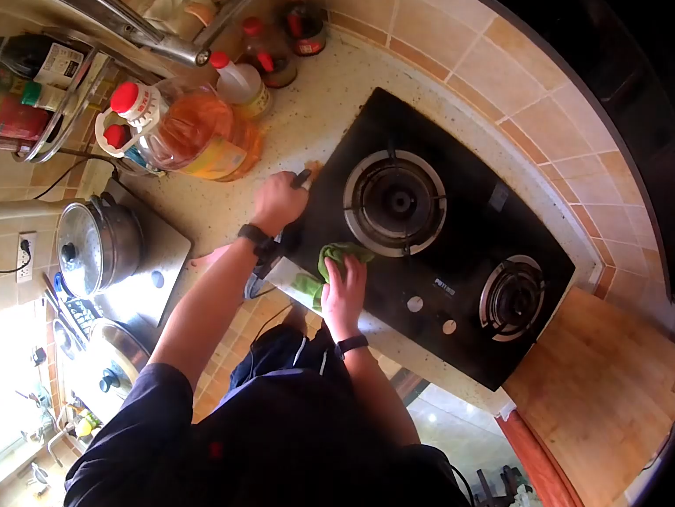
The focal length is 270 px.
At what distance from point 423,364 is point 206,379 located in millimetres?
1412

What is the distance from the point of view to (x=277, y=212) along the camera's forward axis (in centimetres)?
42.0

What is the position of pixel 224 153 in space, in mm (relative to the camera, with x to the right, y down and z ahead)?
(-183, -167, 394)

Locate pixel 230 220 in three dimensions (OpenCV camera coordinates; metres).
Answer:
(-0.238, -0.074, 0.564)

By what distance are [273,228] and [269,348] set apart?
0.359 metres

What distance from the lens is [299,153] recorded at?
54.8 centimetres

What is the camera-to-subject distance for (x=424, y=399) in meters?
1.422

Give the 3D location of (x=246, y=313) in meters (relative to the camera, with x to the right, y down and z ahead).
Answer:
(-0.490, 0.330, 1.382)

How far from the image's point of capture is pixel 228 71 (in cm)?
34.9

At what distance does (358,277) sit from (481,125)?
0.461 meters

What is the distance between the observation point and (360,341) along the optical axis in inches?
20.07

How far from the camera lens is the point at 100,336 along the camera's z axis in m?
0.500

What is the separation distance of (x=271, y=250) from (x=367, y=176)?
0.837ft

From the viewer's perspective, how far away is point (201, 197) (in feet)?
1.851

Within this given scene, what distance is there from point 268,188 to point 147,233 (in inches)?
13.90

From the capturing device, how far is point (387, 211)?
1.733ft

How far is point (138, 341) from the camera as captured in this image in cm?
53.2
